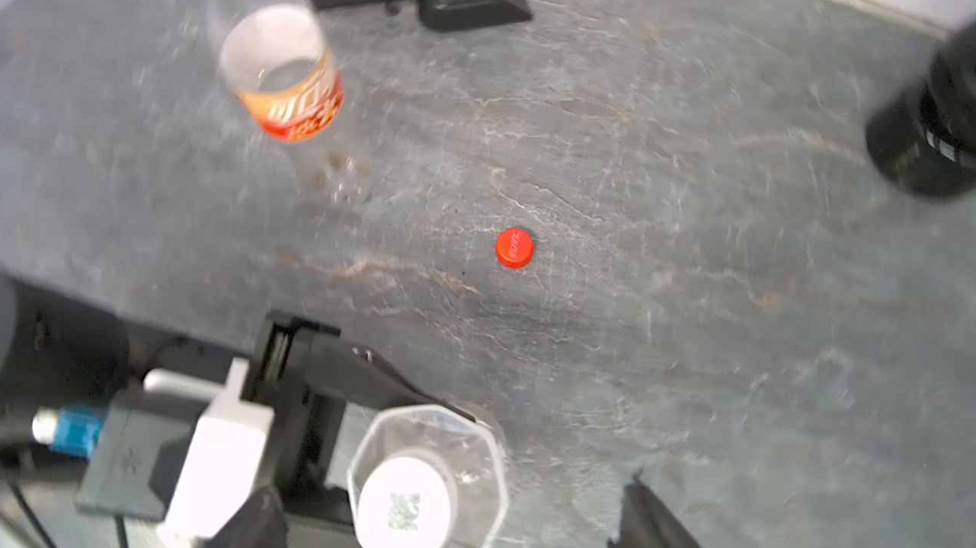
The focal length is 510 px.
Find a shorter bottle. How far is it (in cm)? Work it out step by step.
Position in the image: (267, 36)
Edge pixels: (220, 73), (322, 30)
Size in the image = √((322 - 220)² + (73 - 30)²) = 111 px
Real size ≈ 6.1 cm
Distance from the camera = focal length · real size / size in the image = 510 · 6.1 / 111 = 28.0 cm
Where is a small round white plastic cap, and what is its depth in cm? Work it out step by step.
Position in the image: (404, 521)
Edge pixels: (360, 502), (452, 524)
Size in the image = √((452 - 360)² + (524 - 502)²) = 95 px
Real size ≈ 2.9 cm
Distance from the camera = focal length · real size / size in the image = 510 · 2.9 / 95 = 15.6 cm
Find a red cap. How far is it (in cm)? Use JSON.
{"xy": [515, 243], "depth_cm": 41.1}
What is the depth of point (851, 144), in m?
0.437
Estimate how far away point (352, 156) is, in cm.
45.5
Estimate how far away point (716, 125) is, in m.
0.450
